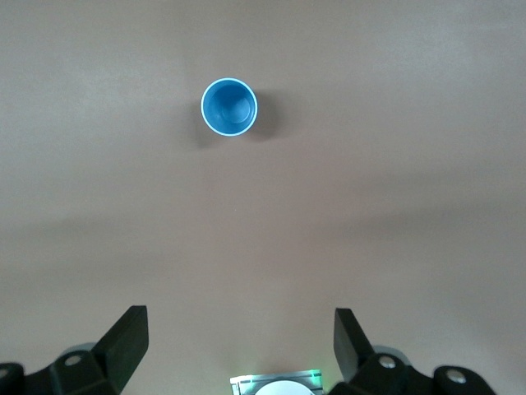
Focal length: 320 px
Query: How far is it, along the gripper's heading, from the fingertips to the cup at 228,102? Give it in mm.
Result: ~395 mm
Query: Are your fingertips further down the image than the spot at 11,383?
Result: no
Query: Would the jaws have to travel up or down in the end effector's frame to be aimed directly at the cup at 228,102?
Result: up
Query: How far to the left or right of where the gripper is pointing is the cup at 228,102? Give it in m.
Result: 0.046 m left
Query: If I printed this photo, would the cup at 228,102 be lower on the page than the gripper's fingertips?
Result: no
